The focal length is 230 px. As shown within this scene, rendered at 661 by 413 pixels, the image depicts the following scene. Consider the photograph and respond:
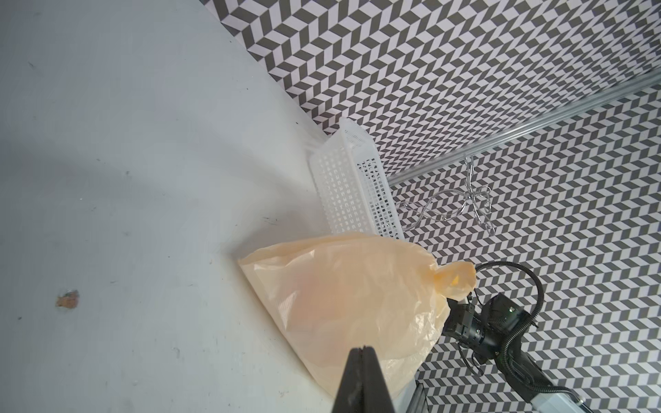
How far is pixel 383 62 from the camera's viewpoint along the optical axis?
1.624 ft

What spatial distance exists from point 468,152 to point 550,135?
24.7 centimetres

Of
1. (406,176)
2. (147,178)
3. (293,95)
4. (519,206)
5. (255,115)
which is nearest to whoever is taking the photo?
(147,178)

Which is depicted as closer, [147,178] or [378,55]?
[147,178]

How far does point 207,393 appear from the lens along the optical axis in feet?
0.660

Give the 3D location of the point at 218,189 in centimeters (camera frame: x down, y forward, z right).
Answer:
(-3.2, 27.6, -15.3)

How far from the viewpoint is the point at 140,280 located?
0.598 ft

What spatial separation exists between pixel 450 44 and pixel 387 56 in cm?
13.4

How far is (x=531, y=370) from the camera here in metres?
0.420

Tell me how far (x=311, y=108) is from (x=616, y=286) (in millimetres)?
950

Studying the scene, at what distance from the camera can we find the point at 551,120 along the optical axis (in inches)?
30.46

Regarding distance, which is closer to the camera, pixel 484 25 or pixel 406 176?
pixel 484 25

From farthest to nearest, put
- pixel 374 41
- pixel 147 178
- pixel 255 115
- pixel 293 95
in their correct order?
pixel 293 95 → pixel 374 41 → pixel 255 115 → pixel 147 178

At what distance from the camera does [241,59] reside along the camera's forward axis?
1.325 feet

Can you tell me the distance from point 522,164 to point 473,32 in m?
0.506

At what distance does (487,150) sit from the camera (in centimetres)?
84.1

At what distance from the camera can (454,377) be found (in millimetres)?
748

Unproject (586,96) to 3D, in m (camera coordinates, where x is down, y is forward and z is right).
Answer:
(-0.362, 0.726, 0.749)

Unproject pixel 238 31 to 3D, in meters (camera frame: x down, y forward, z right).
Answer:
(-0.300, 0.397, -0.185)

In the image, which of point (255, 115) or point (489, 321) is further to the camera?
point (489, 321)

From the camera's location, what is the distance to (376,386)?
0.068 m

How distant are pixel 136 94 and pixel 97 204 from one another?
116 mm

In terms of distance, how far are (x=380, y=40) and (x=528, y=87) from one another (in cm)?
48.1
